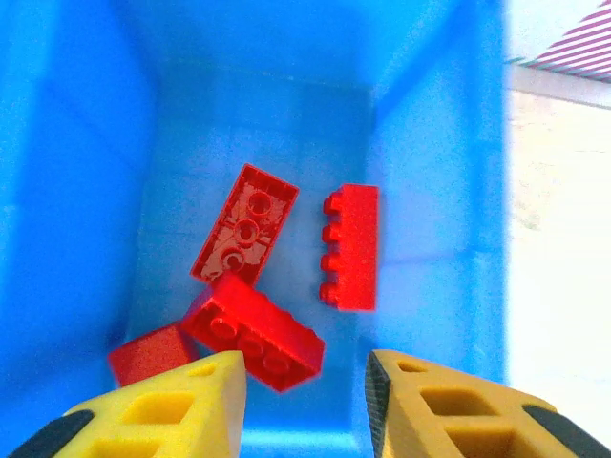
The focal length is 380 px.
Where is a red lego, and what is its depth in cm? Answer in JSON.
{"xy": [244, 233], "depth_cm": 19.0}
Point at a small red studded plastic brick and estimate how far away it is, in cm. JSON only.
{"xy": [166, 348], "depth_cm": 16.8}
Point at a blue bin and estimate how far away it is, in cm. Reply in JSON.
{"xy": [138, 104], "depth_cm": 18.4}
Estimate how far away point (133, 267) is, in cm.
19.9
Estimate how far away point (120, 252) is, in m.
0.18
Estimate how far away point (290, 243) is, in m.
0.22
